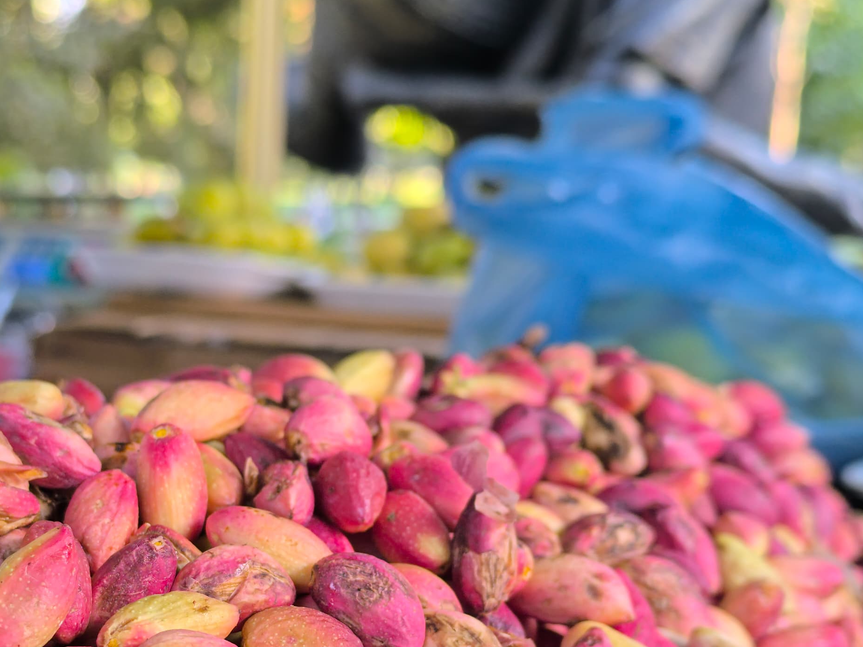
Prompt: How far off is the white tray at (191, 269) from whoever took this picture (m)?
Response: about 1.79m

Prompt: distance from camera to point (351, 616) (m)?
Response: about 0.73m

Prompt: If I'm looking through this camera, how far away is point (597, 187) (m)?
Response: about 1.40m

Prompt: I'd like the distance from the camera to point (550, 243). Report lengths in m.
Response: about 1.42m

